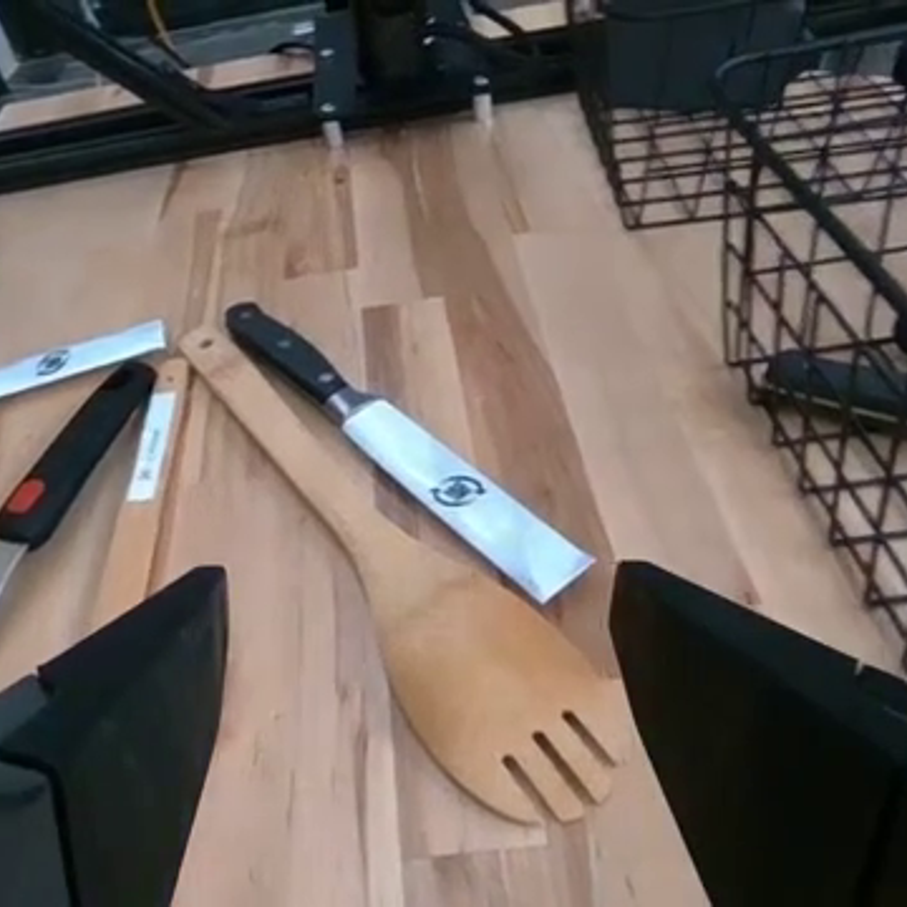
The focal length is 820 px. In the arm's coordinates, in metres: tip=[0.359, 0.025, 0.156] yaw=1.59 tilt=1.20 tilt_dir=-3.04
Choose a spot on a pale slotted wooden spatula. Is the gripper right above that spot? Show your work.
Pale slotted wooden spatula: pixel (505, 701)
Spot straight below the gripper: below the image
Error right in the image ≈ 0.007 m
Error up in the image ≈ 0.077 m
Image right, in the arm's axes = (cos(yaw), sin(yaw)) = (cos(1.59), sin(1.59)) = (-0.019, 1.000)
Image up, in the arm's axes = (-sin(yaw), cos(yaw)) = (-1.000, -0.019)
Move = error right * image right + error up * image up = 0.007 * (-0.019, 1.000) + 0.077 * (-1.000, -0.019) = (-0.077, 0.006) m
Goal = tip + move = (0.359, 0.025) + (-0.077, 0.006) = (0.282, 0.031) m
Length of the move = sqrt((-0.077)^2 + 0.006^2) = 0.077 m
Lined up (within 0.02 m)? 0.077 >= 0.02, so no
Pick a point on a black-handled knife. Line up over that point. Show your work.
Black-handled knife: pixel (41, 500)
Spot straight below the gripper: below the image
Error right in the image ≈ -0.173 m
Error up in the image ≈ 0.172 m
Image right, in the arm's axes = (cos(yaw), sin(yaw)) = (cos(1.59), sin(1.59)) = (-0.019, 1.000)
Image up, in the arm's axes = (-sin(yaw), cos(yaw)) = (-1.000, -0.019)
Move = error right * image right + error up * image up = -0.173 * (-0.019, 1.000) + 0.172 * (-1.000, -0.019) = (-0.169, -0.176) m
Goal = tip + move = (0.359, 0.025) + (-0.169, -0.176) = (0.190, -0.151) m
Length of the move = sqrt((-0.169)^2 + (-0.176)^2) = 0.244 m
Lined up before moving (within 0.02 m)? 0.244 >= 0.02, so no
